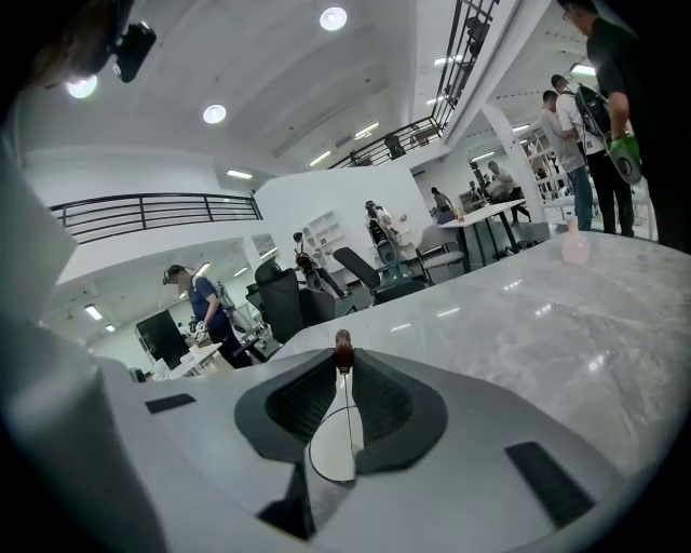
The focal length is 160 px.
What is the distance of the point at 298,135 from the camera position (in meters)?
4.58

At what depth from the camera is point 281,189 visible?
3532 millimetres

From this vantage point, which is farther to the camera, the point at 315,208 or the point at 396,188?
the point at 315,208

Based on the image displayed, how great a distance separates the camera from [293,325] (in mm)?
1069

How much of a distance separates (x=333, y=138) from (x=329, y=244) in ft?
16.25

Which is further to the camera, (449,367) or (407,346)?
(407,346)

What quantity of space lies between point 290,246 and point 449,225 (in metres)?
3.44

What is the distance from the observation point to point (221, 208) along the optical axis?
3112mm

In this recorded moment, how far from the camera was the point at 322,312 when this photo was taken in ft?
4.05

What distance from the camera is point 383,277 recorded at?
3.34 metres

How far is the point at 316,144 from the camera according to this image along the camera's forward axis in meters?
5.34

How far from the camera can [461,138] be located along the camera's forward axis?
2.64 m

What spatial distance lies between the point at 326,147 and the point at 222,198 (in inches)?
184.53

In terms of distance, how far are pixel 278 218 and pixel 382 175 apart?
263.1cm

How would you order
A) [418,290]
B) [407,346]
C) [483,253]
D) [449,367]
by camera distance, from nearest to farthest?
1. [449,367]
2. [407,346]
3. [418,290]
4. [483,253]

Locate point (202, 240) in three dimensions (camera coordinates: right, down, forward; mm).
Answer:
(-2958, -695, 2655)

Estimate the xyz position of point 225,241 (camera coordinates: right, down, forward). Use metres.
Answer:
(-2.793, -0.753, 3.188)

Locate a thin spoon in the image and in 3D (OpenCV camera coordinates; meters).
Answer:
[342, 347], at (-0.003, 0.046, 0.098)
